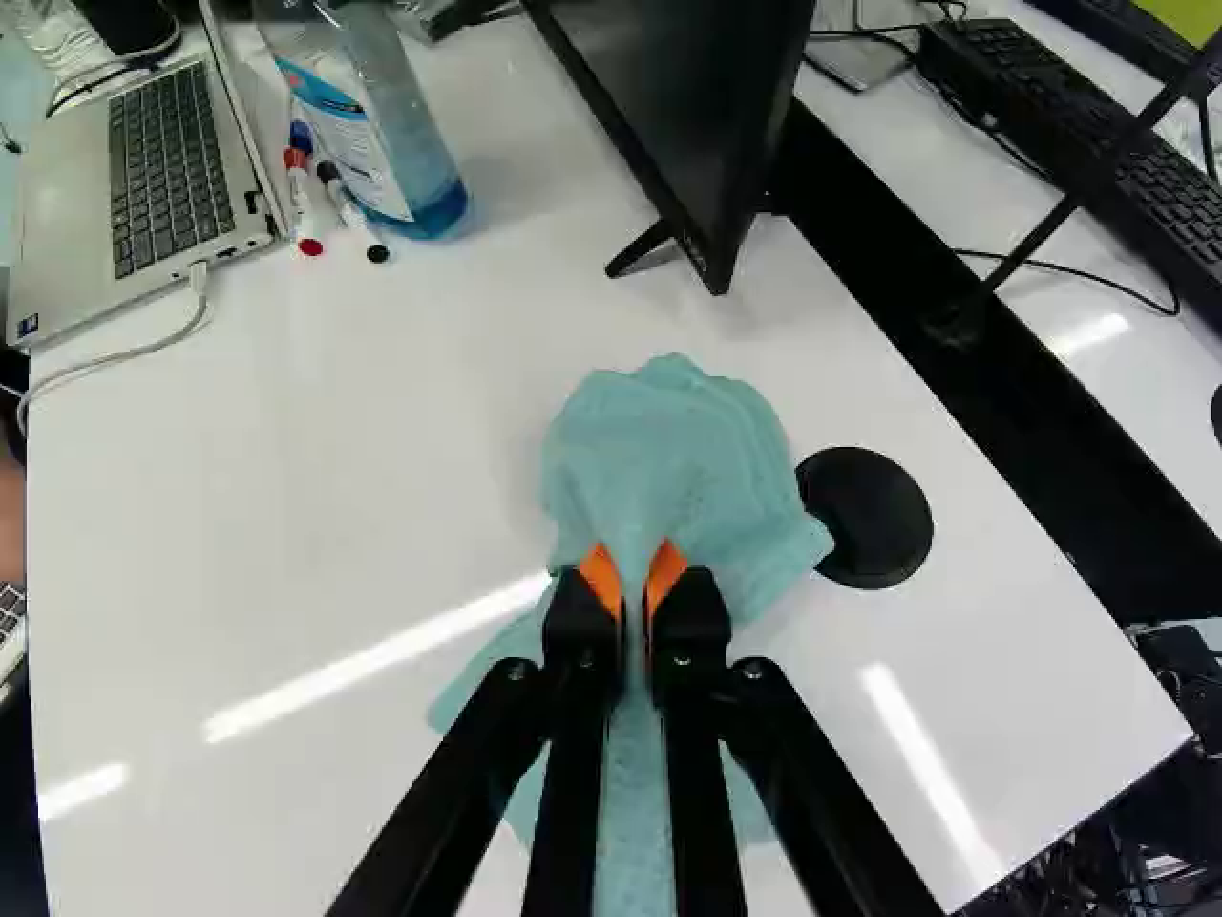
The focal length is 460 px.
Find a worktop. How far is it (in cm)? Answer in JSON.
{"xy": [287, 556], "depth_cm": 28.3}
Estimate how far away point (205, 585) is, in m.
0.277
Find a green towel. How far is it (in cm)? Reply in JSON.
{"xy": [661, 461], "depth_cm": 17.2}
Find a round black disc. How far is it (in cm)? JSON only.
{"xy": [873, 518], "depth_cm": 27.9}
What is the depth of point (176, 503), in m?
0.296
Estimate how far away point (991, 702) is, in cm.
24.6
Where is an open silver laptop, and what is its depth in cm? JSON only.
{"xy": [163, 163], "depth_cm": 39.5}
